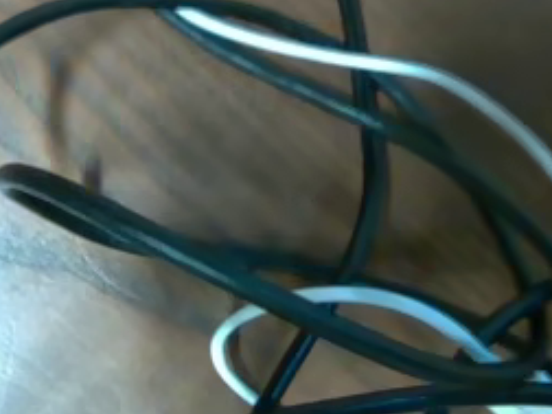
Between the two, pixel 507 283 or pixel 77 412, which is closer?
pixel 77 412

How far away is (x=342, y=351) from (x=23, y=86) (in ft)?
0.361

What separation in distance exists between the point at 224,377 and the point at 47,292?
0.051 metres

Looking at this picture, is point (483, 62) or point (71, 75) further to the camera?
point (483, 62)

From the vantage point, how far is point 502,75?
20.5cm

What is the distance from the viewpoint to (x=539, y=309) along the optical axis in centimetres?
20.2

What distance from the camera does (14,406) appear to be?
180mm

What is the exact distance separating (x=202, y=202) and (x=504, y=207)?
8.4cm

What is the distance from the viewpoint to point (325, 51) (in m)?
0.191

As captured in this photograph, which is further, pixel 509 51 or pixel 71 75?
pixel 509 51

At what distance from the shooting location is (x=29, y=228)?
18.1 centimetres

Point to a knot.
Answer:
(515, 366)

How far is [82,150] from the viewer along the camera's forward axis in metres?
0.184

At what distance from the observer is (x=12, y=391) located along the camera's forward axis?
180mm

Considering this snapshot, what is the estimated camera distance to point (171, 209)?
0.188m

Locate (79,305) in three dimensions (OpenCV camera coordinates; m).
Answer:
(-0.050, 0.025, 0.183)

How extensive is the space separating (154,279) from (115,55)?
0.197 ft

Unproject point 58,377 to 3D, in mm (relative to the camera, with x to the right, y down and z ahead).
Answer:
(-56, 43, 182)
